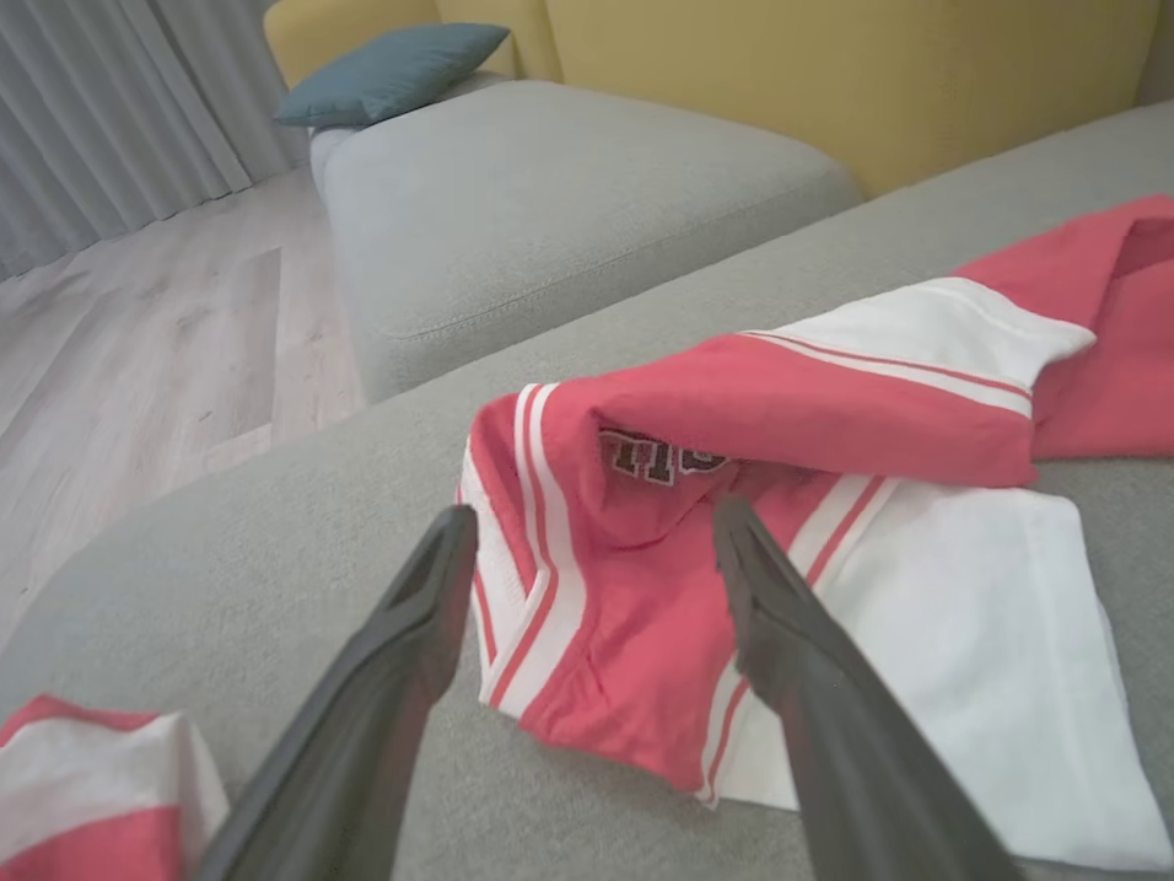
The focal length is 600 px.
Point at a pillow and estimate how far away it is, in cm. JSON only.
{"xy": [389, 75], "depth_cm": 136.8}
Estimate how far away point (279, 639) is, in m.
0.25
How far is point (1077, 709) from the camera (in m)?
0.16
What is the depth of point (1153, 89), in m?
0.63
